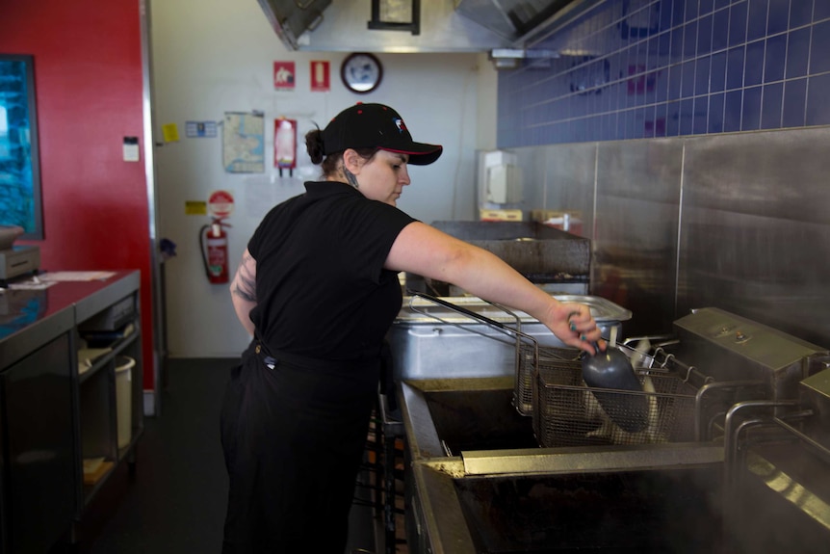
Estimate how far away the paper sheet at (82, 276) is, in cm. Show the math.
Endpoints: (37, 276), (115, 274)
Actual size ~ 36.3 cm
Apparent size = sqrt((115 - 37)**2 + (276 - 274)**2) = 78 px
Focal length ~ 750 px
Depth = focal length * actual size / apparent size = 750 * 36.3 / 78 = 349.0 cm
